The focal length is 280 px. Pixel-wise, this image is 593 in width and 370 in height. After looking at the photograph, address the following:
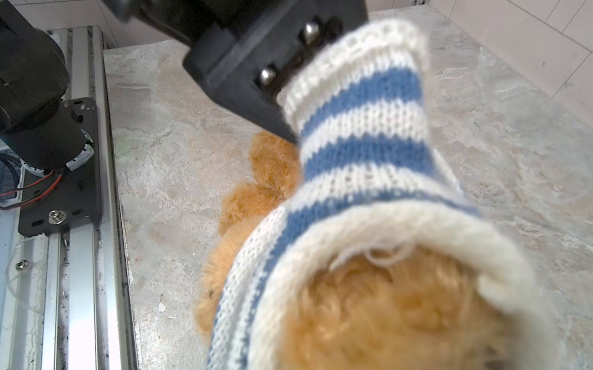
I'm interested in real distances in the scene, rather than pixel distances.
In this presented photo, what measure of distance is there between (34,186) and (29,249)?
0.069 m

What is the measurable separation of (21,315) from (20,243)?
7.6 centimetres

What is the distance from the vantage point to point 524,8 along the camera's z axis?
53.5 centimetres

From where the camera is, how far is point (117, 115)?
16.84 inches

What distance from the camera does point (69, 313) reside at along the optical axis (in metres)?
0.267

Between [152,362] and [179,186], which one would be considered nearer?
[152,362]

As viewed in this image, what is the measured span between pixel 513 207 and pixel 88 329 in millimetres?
490

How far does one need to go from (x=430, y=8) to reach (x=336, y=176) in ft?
2.638

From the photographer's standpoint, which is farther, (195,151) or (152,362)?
(195,151)

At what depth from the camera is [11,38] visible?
26.5cm

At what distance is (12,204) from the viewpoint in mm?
328

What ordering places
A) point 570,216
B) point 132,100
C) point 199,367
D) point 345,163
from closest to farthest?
point 345,163 → point 199,367 → point 570,216 → point 132,100

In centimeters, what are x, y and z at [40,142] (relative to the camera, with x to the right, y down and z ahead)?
(-26.1, -4.0, 31.4)

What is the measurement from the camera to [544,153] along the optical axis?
0.410 m

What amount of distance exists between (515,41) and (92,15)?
80.1cm

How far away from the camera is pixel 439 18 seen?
2.152 ft

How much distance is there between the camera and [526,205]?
351mm

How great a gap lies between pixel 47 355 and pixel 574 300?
1.701 feet

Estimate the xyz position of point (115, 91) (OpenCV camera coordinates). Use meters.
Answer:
(-0.272, -0.132, 0.459)

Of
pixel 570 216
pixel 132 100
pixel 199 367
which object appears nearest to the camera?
pixel 199 367

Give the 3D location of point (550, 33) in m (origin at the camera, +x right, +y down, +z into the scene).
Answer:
(0.467, -0.259, 0.502)

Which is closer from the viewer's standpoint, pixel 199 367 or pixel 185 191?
pixel 199 367

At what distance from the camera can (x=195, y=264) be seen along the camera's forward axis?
298mm
